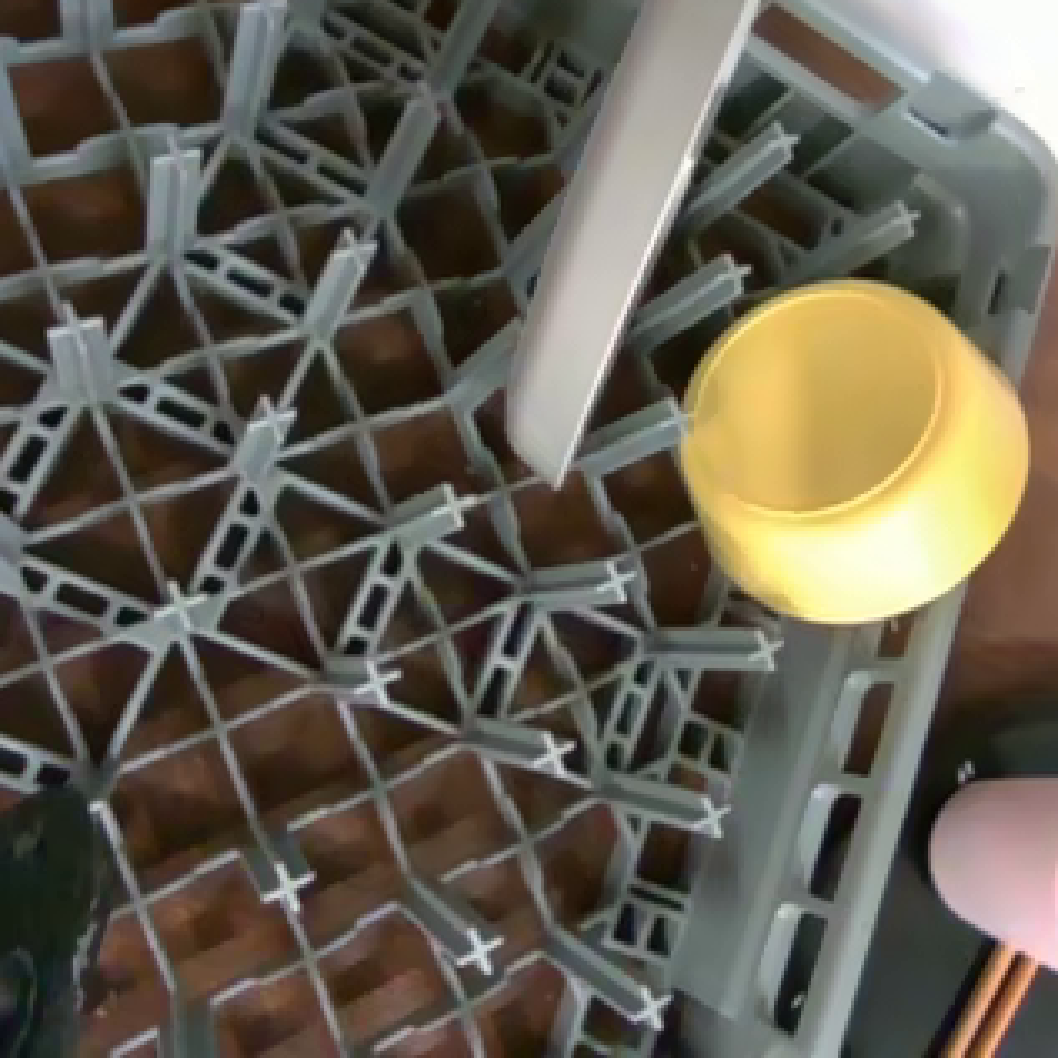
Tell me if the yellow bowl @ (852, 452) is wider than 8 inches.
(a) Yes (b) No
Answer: b
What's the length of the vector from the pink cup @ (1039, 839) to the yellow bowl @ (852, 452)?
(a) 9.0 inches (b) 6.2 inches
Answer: b
